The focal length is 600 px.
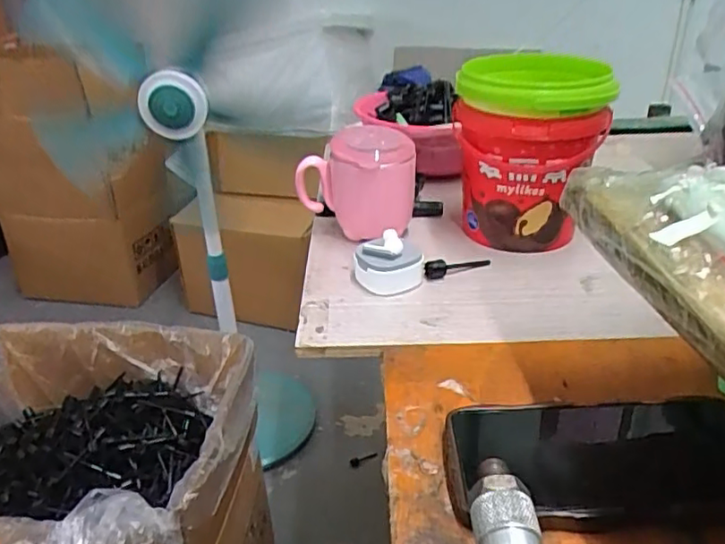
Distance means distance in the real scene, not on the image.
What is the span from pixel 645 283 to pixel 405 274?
24.5 centimetres

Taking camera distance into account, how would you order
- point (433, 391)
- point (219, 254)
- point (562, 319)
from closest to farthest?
point (433, 391) < point (562, 319) < point (219, 254)

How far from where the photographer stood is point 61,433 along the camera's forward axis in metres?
0.84

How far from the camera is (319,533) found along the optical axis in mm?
1164

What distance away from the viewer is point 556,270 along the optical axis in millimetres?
525

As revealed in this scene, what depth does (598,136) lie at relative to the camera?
1.619 ft

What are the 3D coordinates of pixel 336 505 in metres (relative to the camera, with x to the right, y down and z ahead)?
(-0.051, 0.466, 1.200)

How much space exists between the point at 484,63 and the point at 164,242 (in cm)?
143.9

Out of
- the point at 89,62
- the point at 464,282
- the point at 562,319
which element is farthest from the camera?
the point at 89,62

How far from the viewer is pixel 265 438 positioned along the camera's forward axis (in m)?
1.26

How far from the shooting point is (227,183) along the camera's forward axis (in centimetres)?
178.2

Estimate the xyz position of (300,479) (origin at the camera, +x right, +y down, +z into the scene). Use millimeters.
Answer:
(-128, 427, 1236)

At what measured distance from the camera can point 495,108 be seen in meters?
0.49

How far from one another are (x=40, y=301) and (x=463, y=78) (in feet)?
6.16

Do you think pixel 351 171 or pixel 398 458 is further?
pixel 351 171

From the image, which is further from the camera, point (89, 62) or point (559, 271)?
point (89, 62)

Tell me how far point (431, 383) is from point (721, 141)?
28.3 centimetres

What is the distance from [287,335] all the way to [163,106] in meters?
0.85

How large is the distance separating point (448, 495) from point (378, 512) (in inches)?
37.19

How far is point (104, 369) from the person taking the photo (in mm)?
964

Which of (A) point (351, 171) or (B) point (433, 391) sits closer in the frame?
(B) point (433, 391)

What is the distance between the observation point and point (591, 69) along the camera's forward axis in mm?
513

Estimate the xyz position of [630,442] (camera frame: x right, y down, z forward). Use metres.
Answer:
(0.205, 0.130, 0.459)
